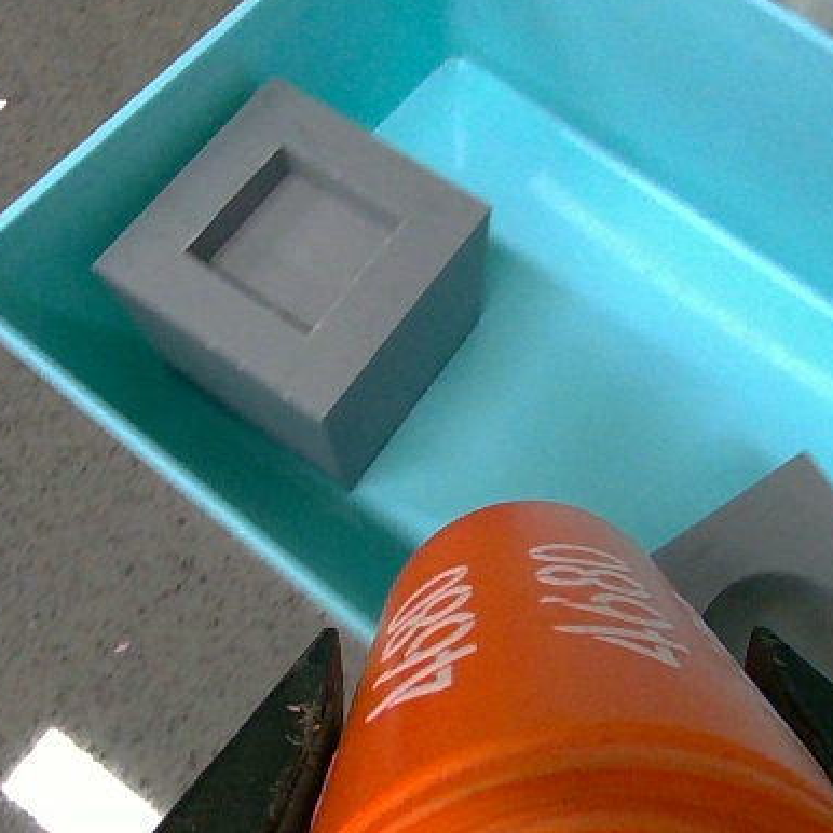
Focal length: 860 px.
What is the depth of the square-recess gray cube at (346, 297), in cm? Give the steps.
True span ≈ 11.0 cm
Edge pixels: (179, 172), (440, 368)
Span in pixels = √((440 − 179)² + (368 − 172)²) = 326 px
Distance = focal length × true span / span in pixels = 860 × 11.0 / 326 = 29.0 cm
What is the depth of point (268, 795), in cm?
7.1
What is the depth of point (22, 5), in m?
0.390
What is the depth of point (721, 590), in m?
0.238
